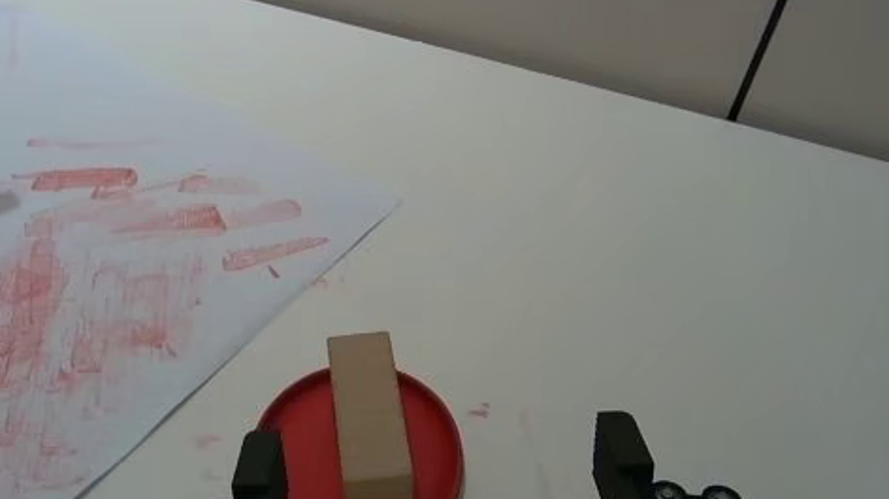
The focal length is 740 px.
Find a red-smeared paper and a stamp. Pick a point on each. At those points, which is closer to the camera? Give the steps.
Red-smeared paper: at (10, 273), depth ≈ 26.9 cm
Stamp: at (370, 428), depth ≈ 20.1 cm
Compare the depths: 20.1 < 26.9
Closer to the camera: stamp
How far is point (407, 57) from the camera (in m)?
0.403
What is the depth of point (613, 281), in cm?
30.1
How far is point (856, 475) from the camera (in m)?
0.244
